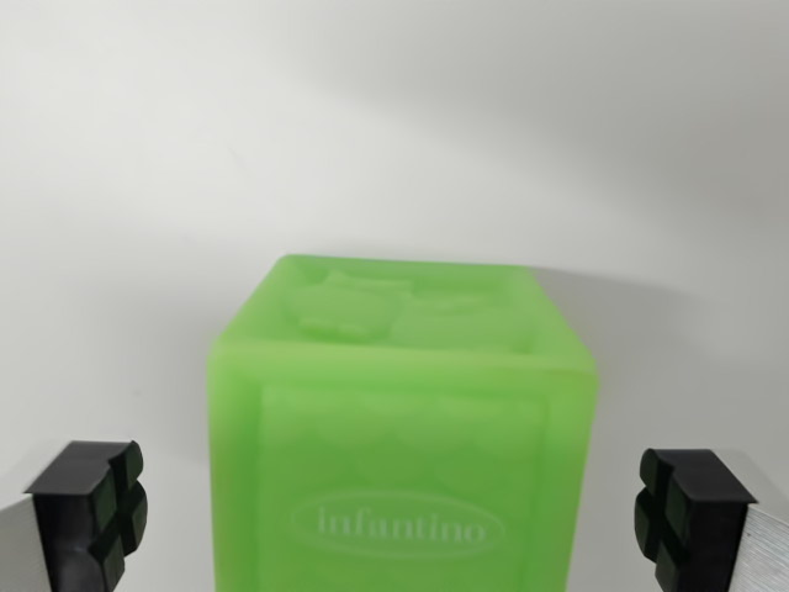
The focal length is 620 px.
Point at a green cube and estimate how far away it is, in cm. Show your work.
Position in the image: (401, 406)
Edges: (211, 423), (591, 423)
Span in pixels = 591 - 211 = 380 px
Physical span ≈ 5.4 cm
Depth = focal length * physical span / span in pixels = 620 * 5.4 / 380 = 8.8 cm
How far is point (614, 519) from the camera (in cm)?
14.9
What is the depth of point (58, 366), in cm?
13.8
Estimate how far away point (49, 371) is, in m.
0.14
